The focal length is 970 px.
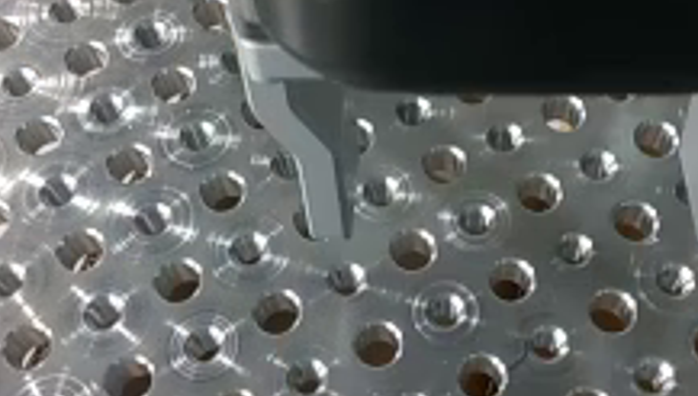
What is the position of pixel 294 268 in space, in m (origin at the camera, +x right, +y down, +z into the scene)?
(-0.010, 0.014, 0.192)

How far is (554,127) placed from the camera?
203mm

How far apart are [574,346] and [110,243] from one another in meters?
0.09

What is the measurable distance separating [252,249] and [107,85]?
5.0cm

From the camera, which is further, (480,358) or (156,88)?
(156,88)

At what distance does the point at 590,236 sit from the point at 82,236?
0.327ft

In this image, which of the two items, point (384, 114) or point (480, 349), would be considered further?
point (384, 114)

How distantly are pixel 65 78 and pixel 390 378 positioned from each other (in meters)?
0.10

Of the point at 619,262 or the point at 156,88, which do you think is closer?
the point at 619,262

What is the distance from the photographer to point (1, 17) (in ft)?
0.73

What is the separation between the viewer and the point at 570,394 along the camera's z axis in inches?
6.98

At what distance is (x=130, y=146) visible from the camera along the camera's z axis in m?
0.21

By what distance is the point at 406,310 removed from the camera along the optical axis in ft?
0.61

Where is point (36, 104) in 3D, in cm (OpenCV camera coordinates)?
(-6.5, -2.0, 21.3)

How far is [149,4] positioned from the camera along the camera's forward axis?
8.75 inches

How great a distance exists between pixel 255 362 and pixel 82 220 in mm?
46

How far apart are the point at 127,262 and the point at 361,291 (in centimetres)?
4.6

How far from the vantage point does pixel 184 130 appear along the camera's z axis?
208 mm

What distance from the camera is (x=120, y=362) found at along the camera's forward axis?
0.612ft

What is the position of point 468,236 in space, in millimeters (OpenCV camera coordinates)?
(23, 8, 192)

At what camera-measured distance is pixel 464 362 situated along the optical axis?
7.14 inches
